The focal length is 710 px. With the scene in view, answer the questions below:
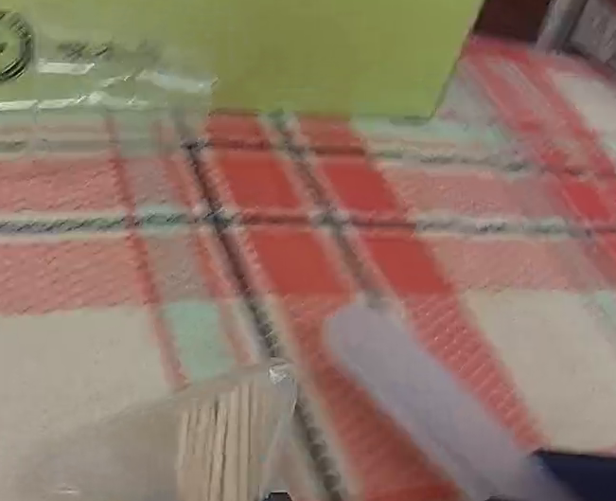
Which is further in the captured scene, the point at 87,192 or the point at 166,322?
the point at 87,192

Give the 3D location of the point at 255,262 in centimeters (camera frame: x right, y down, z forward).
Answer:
(-1.9, 0.5, 26.0)

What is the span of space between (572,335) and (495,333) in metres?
0.045

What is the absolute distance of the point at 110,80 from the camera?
29.7 cm

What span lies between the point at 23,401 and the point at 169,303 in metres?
0.062

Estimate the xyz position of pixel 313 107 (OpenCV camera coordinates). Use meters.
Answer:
(0.004, -0.072, 0.352)

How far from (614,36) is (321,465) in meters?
0.523

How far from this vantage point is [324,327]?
246 millimetres

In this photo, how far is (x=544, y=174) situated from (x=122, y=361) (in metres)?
0.281

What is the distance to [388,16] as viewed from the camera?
1.067ft

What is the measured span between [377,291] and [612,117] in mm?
332

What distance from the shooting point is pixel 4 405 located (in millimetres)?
185

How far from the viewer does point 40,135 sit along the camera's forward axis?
279 millimetres

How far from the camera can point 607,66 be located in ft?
1.895

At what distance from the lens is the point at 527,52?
53.5cm

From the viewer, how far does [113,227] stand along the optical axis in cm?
25.2

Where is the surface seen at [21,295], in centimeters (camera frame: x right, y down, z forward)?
(-9.3, 1.4, 21.6)

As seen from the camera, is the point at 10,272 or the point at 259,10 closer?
the point at 10,272

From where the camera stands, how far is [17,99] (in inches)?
11.16

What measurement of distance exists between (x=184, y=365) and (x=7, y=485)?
6.8 cm

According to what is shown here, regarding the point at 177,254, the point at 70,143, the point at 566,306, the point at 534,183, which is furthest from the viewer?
the point at 534,183

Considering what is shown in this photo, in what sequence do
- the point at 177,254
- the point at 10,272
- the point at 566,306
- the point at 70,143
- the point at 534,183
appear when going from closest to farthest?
the point at 10,272, the point at 177,254, the point at 70,143, the point at 566,306, the point at 534,183

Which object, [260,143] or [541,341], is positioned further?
[260,143]
